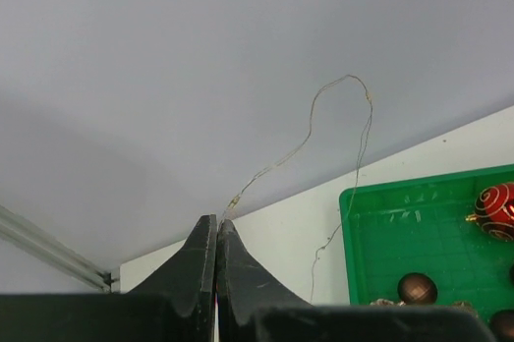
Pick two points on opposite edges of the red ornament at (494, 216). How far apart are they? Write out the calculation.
Physical size ≈ 6.6 cm
Edges: (494, 186), (494, 236)
Size in the image = 236 - 186 = 50 px
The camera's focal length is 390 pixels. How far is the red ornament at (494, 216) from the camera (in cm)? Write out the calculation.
Distance from the camera = focal length * physical size / size in the image = 390 * 6.6 / 50 = 51.5 cm
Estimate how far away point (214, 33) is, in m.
0.457
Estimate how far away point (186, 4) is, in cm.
42.6
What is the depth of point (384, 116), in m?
0.605
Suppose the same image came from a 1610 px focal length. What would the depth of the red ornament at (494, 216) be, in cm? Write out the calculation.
Distance from the camera = focal length * physical size / size in the image = 1610 * 6.6 / 50 = 212.5 cm
